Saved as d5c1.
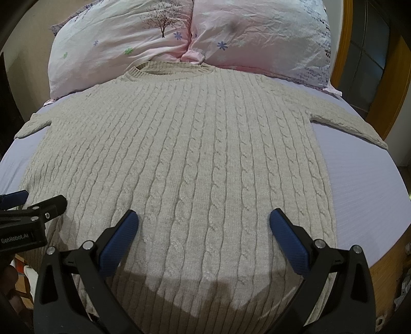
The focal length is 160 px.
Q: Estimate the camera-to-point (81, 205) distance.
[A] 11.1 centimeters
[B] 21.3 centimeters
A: A
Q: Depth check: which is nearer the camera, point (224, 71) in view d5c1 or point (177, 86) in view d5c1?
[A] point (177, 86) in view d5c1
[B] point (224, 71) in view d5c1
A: A
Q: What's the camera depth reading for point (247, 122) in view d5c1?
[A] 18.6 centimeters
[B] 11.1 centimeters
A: A
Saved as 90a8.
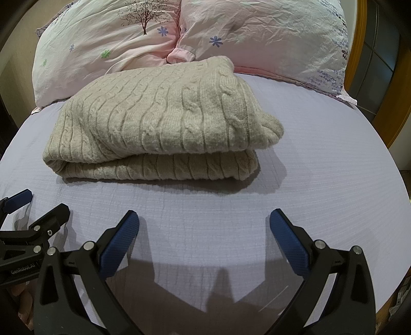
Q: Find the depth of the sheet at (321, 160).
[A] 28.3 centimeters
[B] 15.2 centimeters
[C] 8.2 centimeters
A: B
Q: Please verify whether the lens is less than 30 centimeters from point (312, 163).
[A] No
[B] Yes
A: B
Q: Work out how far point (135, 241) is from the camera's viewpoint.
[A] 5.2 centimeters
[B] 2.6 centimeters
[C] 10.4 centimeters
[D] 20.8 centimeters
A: C
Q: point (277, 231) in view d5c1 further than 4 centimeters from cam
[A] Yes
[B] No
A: A
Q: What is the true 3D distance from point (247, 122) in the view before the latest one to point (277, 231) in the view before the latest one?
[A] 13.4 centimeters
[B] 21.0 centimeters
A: A
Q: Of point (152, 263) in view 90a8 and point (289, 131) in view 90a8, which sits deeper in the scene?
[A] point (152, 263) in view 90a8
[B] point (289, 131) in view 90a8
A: B
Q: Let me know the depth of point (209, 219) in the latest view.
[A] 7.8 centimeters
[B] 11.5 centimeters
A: B
